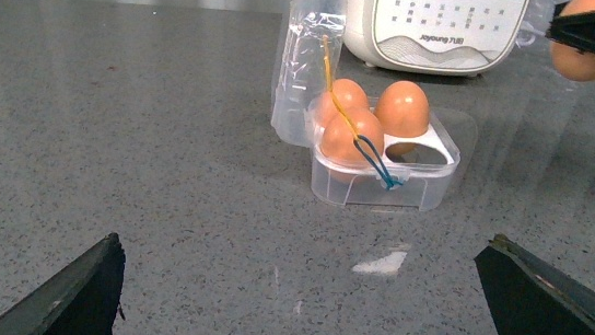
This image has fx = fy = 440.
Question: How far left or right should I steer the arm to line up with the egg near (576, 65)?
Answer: right 6.9 inches

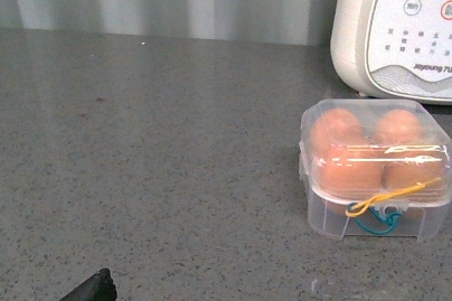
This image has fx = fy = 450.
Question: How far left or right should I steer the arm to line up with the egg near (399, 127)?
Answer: right 3.8 inches

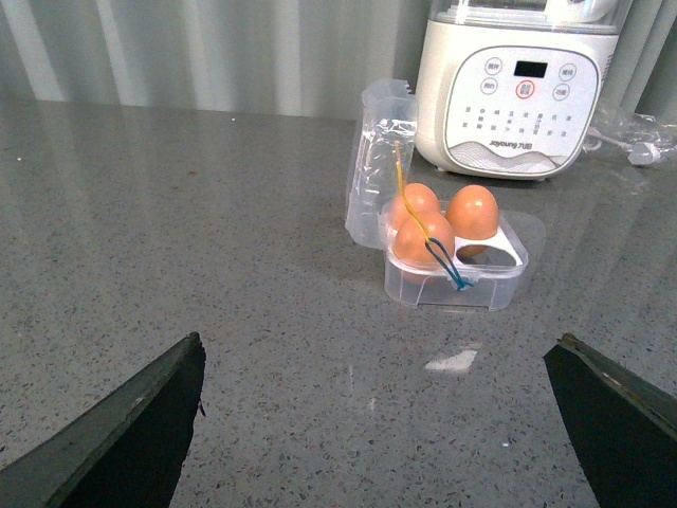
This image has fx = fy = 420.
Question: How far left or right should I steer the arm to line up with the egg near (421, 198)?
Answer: right 2.1 inches

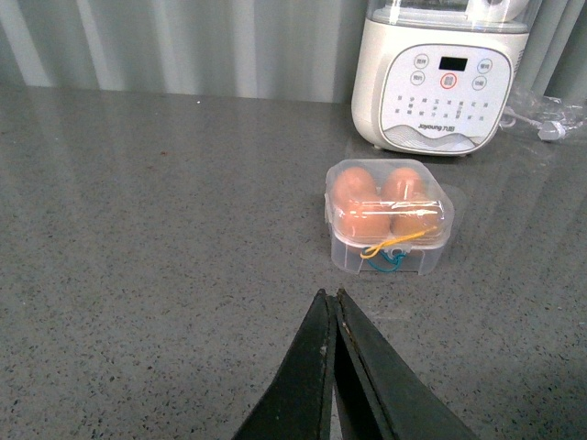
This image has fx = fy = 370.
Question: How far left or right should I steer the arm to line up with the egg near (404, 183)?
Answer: right 3.6 inches

